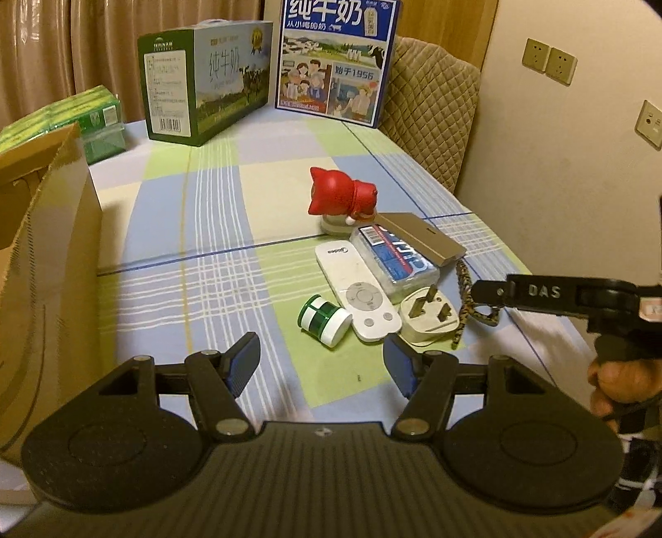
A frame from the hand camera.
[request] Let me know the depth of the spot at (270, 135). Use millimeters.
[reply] roughly 509 mm
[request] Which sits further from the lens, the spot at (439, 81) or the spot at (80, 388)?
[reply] the spot at (439, 81)
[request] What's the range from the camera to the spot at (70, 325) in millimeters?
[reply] roughly 157 mm
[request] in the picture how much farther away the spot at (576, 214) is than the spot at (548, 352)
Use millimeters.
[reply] roughly 354 mm
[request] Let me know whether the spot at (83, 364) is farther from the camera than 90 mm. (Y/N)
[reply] Y
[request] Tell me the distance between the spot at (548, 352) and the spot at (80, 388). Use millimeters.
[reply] roughly 404 mm
